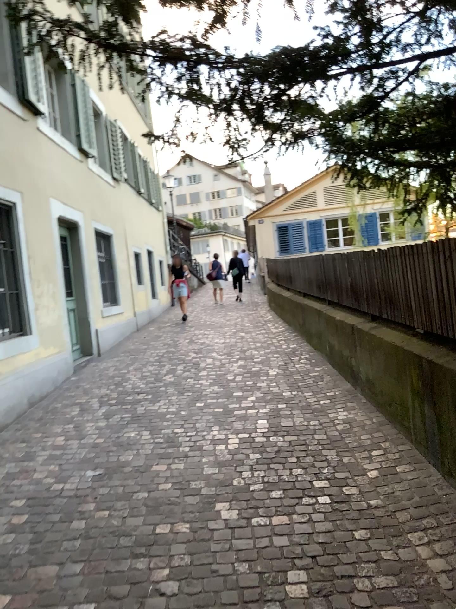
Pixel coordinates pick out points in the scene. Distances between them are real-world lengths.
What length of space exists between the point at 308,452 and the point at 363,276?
169 centimetres

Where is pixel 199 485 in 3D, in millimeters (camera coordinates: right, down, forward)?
(-176, 1198, 3236)

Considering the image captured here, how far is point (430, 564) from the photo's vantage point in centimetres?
229

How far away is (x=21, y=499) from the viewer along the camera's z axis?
125 inches

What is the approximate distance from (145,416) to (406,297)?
258 centimetres

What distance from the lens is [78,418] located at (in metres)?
4.74

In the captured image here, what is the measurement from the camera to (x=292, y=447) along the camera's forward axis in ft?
12.3

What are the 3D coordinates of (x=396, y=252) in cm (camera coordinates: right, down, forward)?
(122, -33, 362)

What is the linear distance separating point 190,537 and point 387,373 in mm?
2076

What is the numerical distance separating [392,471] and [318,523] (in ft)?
2.46

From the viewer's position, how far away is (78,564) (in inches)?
97.9

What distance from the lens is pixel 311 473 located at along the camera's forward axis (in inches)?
129

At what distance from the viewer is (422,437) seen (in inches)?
130

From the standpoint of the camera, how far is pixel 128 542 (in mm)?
2654

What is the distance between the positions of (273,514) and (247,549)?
14.0 inches

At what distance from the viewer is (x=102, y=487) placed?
10.8 feet

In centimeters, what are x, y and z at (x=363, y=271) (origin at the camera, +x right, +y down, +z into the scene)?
(121, -24, 448)
